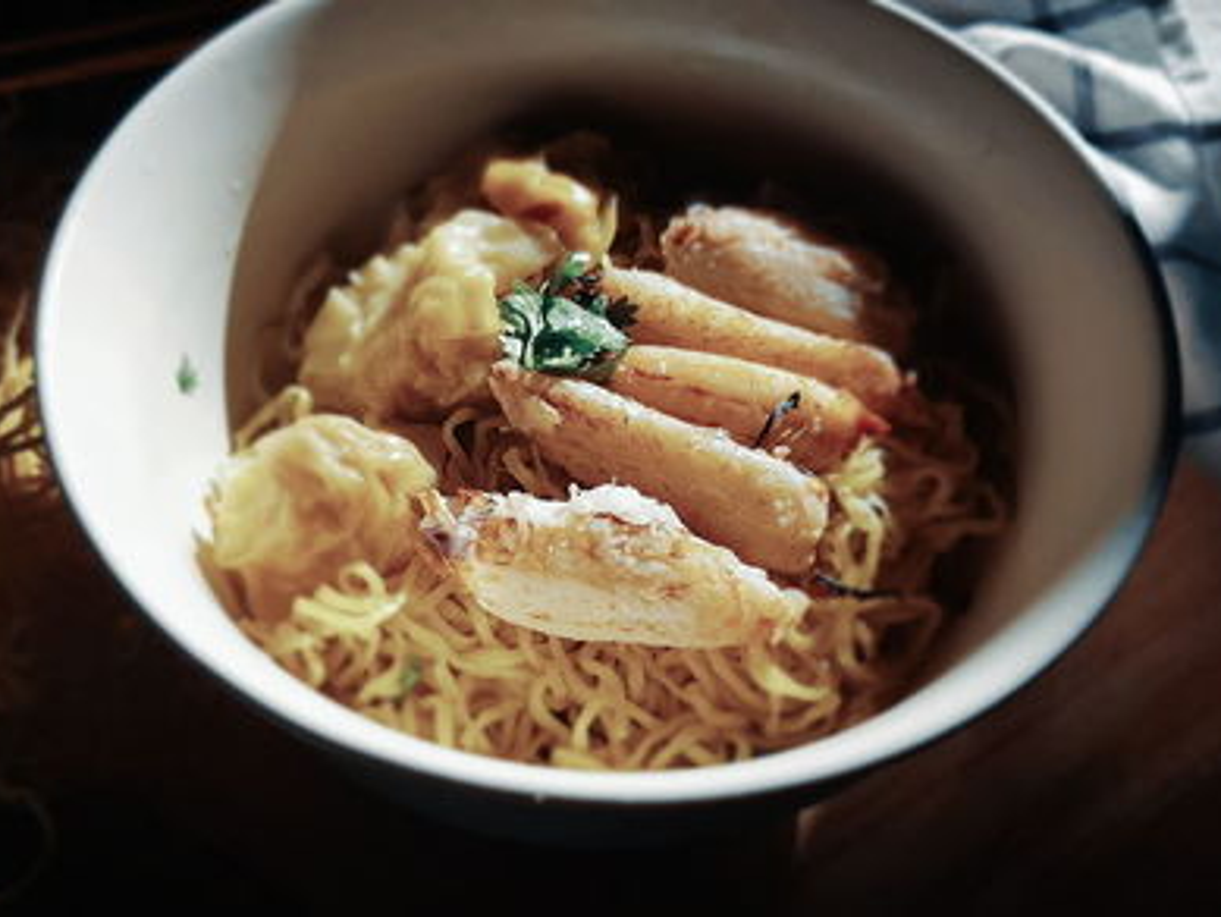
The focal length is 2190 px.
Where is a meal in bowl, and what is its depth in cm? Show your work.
Location: (604, 475)
Edges: (227, 469), (999, 482)
Size in the image = √((999 - 227)² + (482 - 469)²) = 772 px
Actual size ≈ 11.9 cm
Distance = focal length · actual size / size in the image = 2190 · 11.9 / 772 = 33.8 cm
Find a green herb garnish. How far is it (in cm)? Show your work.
Location: (566, 321)
Edges: (500, 315), (629, 325)
Size in the image = √((629 - 500)² + (325 - 315)²) = 129 px
Actual size ≈ 1.9 cm
Distance = focal length · actual size / size in the image = 2190 · 1.9 / 129 = 32.3 cm
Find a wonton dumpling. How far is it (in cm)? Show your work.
Location: (422, 321)
Edges: (321, 406), (541, 227)
Size in the image = √((541 - 321)² + (406 - 227)²) = 284 px
Actual size ≈ 4.5 cm
Distance = focal length · actual size / size in the image = 2190 · 4.5 / 284 = 34.7 cm
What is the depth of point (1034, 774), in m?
0.376
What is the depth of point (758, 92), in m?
0.372
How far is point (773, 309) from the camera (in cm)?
35.4
